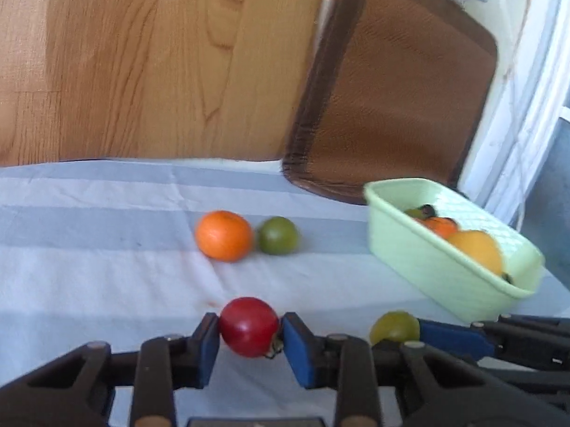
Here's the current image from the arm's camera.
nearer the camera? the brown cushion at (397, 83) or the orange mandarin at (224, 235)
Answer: The orange mandarin.
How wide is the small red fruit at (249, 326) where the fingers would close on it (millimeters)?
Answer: About 25 mm.
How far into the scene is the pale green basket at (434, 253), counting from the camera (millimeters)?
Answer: About 241 mm.
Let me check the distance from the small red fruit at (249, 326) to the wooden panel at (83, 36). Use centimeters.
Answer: About 32.3 cm.
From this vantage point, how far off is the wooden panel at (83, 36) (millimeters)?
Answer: About 275 mm.
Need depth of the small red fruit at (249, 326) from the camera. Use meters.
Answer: About 0.140 m.
